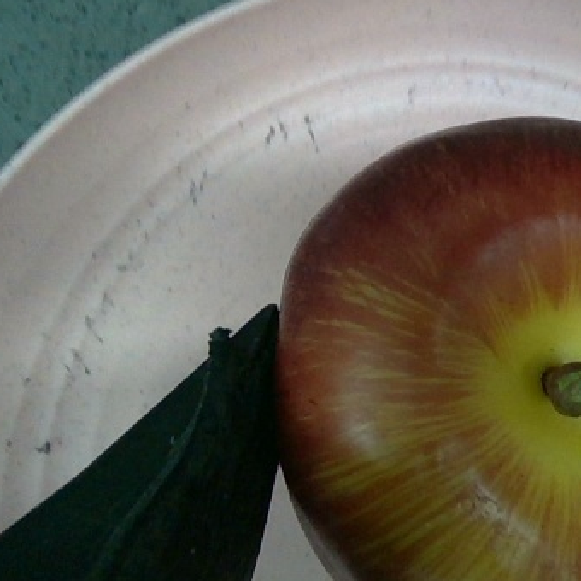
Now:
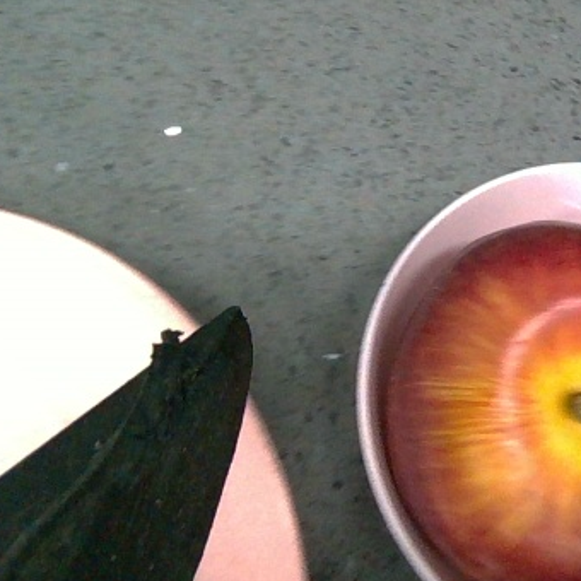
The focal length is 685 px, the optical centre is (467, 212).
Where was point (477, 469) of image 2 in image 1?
moved
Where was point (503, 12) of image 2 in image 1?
out of view
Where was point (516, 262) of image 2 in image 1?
moved
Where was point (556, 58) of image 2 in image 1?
out of view
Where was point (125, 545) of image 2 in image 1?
on the gripper
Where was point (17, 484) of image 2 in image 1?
on the gripper
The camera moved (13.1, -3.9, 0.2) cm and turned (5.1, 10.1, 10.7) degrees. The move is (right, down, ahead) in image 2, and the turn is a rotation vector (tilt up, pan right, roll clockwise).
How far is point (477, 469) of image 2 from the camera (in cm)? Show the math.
Match in image 1: it moved, so can't triangulate
Depth by eye ≈ 12.4 cm
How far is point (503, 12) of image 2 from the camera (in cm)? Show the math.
Match in image 1: out of view, so can't triangulate
Depth by eye ≈ 26.5 cm
